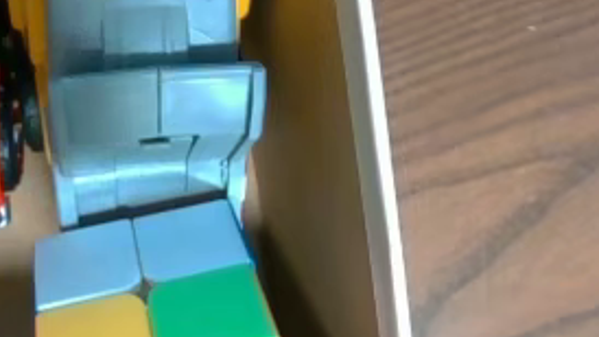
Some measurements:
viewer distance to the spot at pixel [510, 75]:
26.6 centimetres
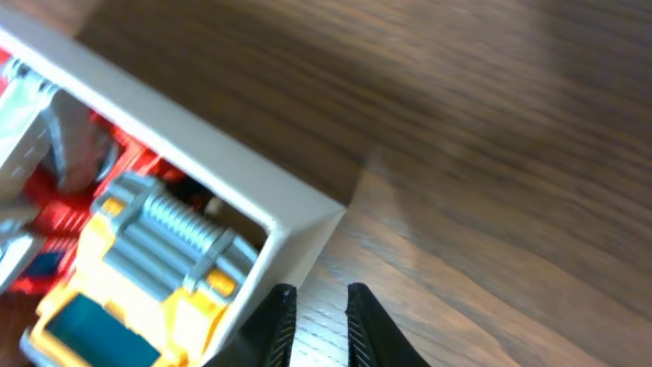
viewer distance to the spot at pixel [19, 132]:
12.0 centimetres
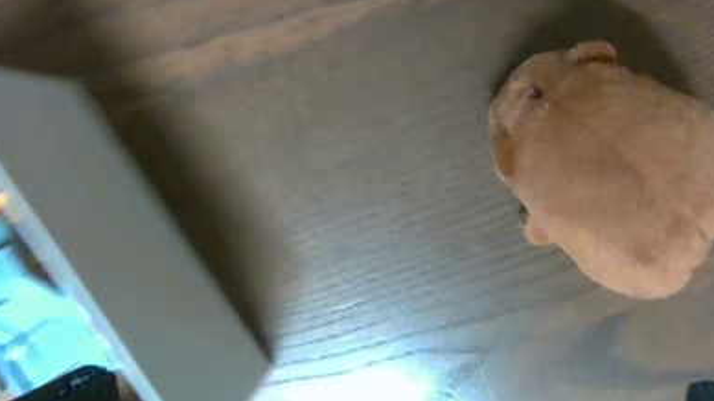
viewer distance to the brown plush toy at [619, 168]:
21.7 centimetres
